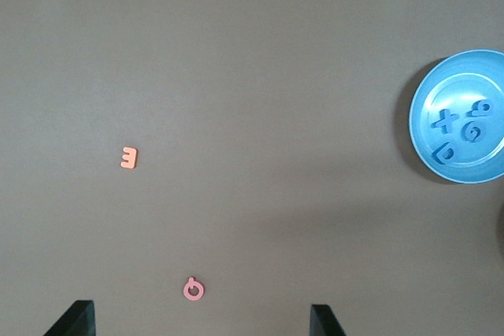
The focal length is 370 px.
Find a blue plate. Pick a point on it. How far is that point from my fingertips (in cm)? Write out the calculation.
Where the fingertips would meet: pixel (203, 321), depth ≈ 16.4 cm
Blue plate: pixel (467, 110), depth ≈ 55.9 cm
Ahead = object depth - fingertip depth = 55.9 - 16.4 = 39.5 cm
Right of the fingertips ≈ 38.2 cm
Down from the fingertips ≈ -17.4 cm
Distance = √(ahead² + right² + down²) = √(39.5² + 38.2² + (-17.4)²) = 57.6 cm
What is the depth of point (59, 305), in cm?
60.9
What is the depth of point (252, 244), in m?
0.594
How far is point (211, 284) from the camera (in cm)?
60.2
